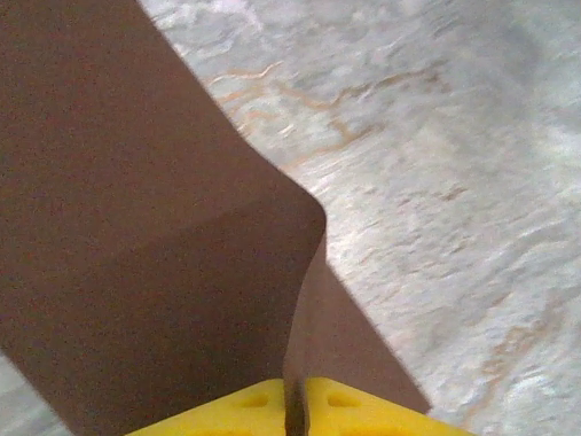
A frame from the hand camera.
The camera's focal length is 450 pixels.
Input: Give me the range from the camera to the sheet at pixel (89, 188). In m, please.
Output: That's 0.133 metres.
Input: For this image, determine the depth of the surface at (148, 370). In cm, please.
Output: 13.0 centimetres.
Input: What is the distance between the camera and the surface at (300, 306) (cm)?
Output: Estimated at 15.0 centimetres.
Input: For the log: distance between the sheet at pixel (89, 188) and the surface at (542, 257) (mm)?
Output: ~180 millimetres
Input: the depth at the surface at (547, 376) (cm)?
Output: Depth: 18.3 centimetres.
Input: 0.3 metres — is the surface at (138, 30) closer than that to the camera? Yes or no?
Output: yes
